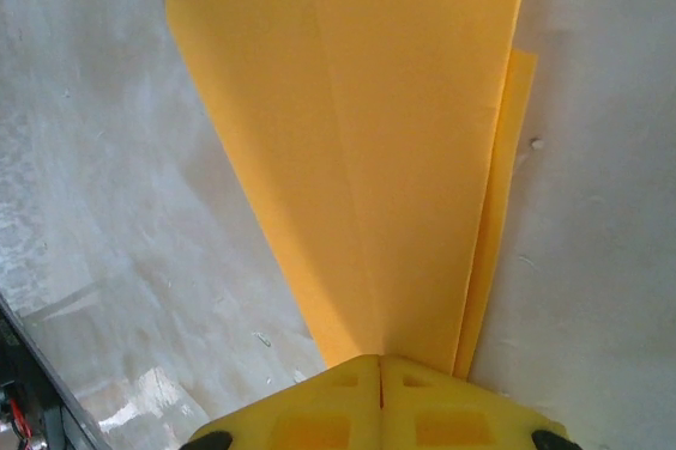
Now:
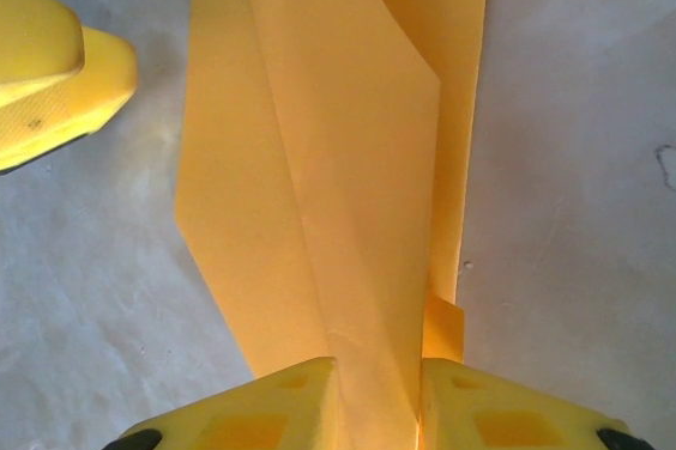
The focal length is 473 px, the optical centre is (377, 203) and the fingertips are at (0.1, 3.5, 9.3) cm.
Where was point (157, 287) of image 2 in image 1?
[173, 212]
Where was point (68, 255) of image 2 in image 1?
[94, 183]
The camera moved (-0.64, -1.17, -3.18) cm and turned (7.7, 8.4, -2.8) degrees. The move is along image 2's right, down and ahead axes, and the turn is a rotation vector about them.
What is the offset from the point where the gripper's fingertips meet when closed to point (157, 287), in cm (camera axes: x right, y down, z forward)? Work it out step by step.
In image 1: (173, 212)
Lens distortion: small
Corrected for the turn = (173, 212) rotated by (-7.7, -8.4, 2.8) degrees = (80, 267)
Disparity in x = 80 - 157 = -77 px
Pixels from centre = 80 - 377 = -297 px
Depth = (focal length * move right - pixels from centre * move ahead) / disparity = (473 * (-0.64) - (-297) * (-3.18)) / (-77) = (-302.72 - 944.46) / (-77) = -1247.18 / (-77) = 16.2 cm
Right of the camera = (x - centre x) * depth / focal length = (157 - 377) * 16.2 / 473 = -7.5 cm
Down from the camera = (y - centre y) * depth / focal length = (287 - 203) * 16.2 / 473 = 2.9 cm
From the fingertips = (right, down, depth) - fingertips = (-7.5, 2.9, 16.2) - (0.1, 3.5, 9.3) = (-7.6, -0.6, 6.9) cm
If I closed now, would that point be between the fingertips? no
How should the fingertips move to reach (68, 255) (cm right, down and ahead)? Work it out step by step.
In image 1: (94, 183)
Lens distortion: small
Corrected for the turn = (94, 183) rotated by (-7.7, -8.4, 2.8) degrees = (-11, 231)
Disparity in x = -11 - 68 = -79 px
Pixels from centre = -11 - 377 = -388 px
Depth = (focal length * move right - pixels from centre * move ahead) / disparity = (473 * (-0.64) - (-388) * (-3.18)) / (-79) = (-302.72 - 1233.84) / (-79) = -1536.56 / (-79) = 19.5 cm
Right of the camera = (x - centre x) * depth / focal length = (68 - 377) * 19.5 / 473 = -12.7 cm
Down from the camera = (y - centre y) * depth / focal length = (255 - 203) * 19.5 / 473 = 2.1 cm
From the fingertips = (right, down, depth) - fingertips = (-12.7, 2.1, 19.5) - (0.1, 3.5, 9.3) = (-12.8, -1.4, 10.2) cm
If I closed now, would that point be between the fingertips? no
